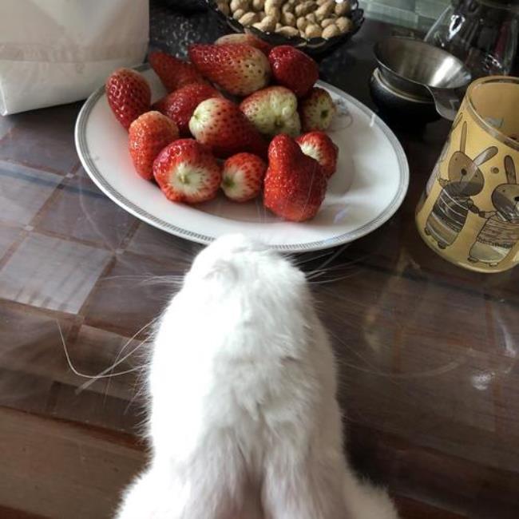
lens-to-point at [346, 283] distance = 55cm.
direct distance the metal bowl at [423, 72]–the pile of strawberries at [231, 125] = 18cm.
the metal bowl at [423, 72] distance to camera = 67cm.
